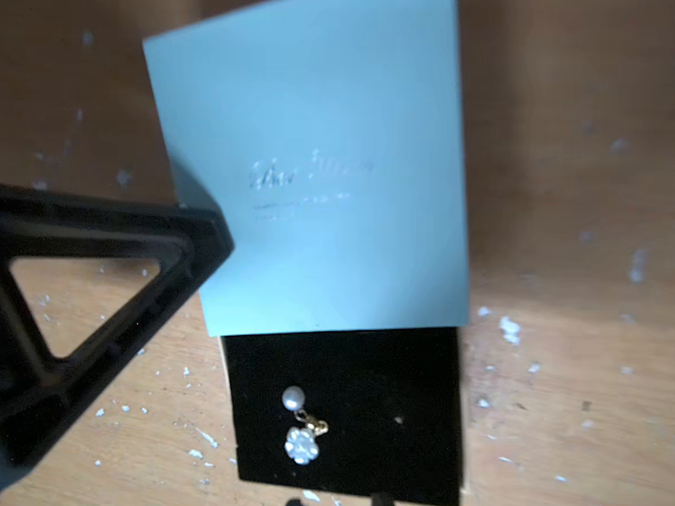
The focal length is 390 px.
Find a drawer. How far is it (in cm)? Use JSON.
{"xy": [404, 374], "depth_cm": 12.8}
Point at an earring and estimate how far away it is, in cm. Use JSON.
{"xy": [306, 435], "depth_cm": 14.3}
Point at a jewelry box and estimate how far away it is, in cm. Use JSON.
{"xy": [308, 105], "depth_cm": 11.1}
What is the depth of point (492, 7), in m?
0.123
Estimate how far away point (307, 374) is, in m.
0.137
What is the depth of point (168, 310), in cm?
11.2
